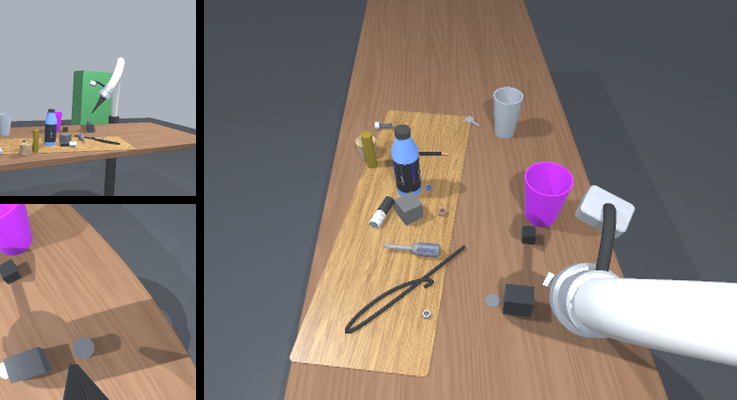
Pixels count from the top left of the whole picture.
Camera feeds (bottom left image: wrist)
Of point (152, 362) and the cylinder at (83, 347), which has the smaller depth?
the cylinder at (83, 347)
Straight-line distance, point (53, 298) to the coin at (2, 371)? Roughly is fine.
around 133 mm
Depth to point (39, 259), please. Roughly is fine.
around 303 mm
